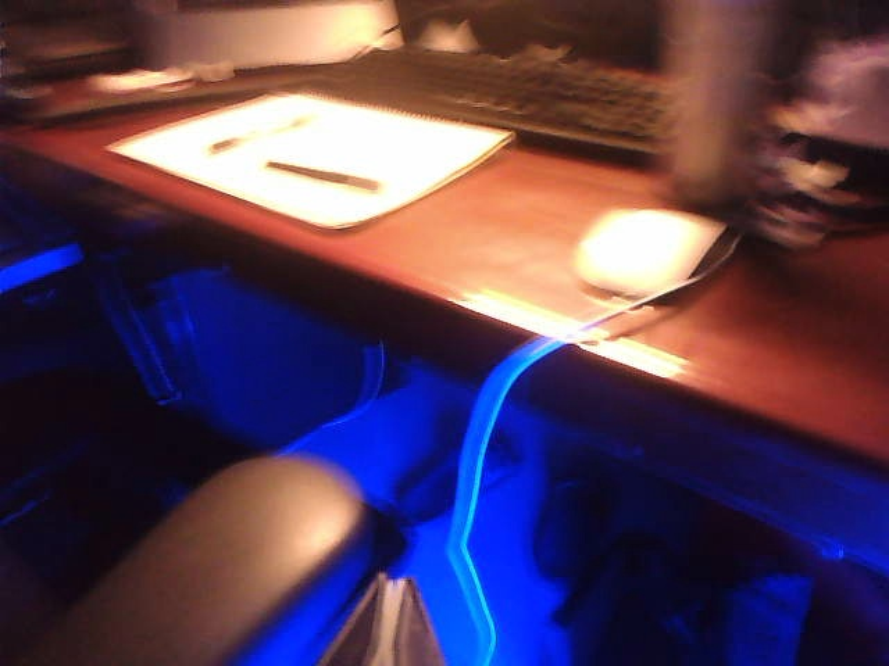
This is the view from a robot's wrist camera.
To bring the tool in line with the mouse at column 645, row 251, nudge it right.
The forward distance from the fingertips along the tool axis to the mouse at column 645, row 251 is 30.8 centimetres.
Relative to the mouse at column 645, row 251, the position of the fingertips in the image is lower.
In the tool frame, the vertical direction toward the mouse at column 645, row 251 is down.
